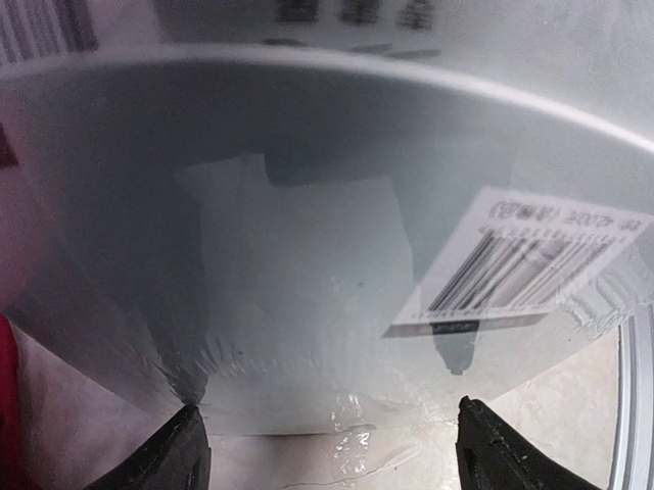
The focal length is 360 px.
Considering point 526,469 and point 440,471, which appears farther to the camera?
point 440,471

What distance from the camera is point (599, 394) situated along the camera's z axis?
0.179m

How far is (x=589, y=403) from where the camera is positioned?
175 mm

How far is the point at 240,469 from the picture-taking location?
14.9 cm

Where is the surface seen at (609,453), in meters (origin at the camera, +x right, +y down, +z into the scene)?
(0.182, 0.134, 0.155)

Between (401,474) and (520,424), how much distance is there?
7.7cm

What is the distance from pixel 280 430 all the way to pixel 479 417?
101mm

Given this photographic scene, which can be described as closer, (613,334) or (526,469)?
(526,469)

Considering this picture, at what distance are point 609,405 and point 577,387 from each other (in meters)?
0.033

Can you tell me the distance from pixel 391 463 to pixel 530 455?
117 millimetres

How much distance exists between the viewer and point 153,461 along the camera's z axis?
6.2 centimetres

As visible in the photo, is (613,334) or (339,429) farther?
(613,334)

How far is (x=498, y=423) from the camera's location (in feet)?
0.246

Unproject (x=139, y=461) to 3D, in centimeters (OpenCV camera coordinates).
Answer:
(-4.1, 4.7, 6.1)

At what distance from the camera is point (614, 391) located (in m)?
0.180

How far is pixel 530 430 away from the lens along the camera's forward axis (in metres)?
0.167

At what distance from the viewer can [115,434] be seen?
0.489ft
